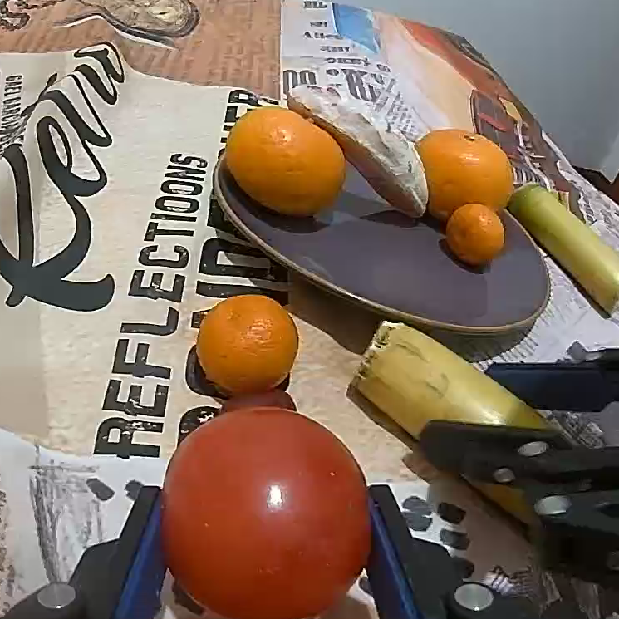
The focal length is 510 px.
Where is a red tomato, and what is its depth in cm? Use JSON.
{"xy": [264, 529], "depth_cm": 9.1}
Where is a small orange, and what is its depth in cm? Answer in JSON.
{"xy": [282, 158], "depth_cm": 22.6}
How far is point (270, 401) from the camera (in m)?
0.179
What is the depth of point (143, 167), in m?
0.278
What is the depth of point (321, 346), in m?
0.215
